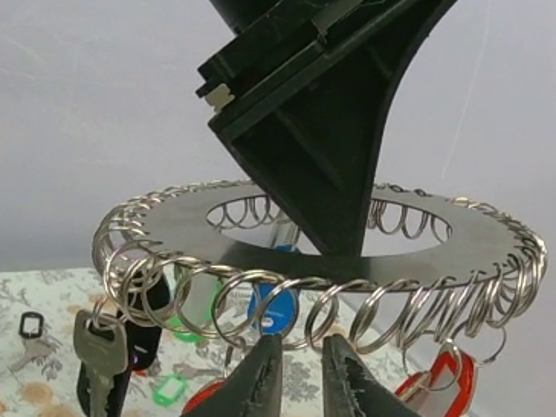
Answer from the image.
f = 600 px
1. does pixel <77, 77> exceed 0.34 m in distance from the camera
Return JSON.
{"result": true}
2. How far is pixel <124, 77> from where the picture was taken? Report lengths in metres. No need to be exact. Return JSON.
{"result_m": 0.75}
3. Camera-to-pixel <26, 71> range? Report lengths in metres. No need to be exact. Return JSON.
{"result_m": 0.69}
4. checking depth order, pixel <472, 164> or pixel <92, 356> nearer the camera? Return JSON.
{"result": "pixel <92, 356>"}
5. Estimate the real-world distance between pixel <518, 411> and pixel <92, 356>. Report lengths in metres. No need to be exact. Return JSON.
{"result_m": 0.65}
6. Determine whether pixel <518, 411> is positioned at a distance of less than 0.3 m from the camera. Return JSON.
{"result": false}
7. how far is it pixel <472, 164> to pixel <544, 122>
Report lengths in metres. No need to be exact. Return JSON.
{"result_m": 0.10}
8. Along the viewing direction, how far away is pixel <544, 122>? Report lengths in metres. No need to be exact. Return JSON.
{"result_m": 0.70}
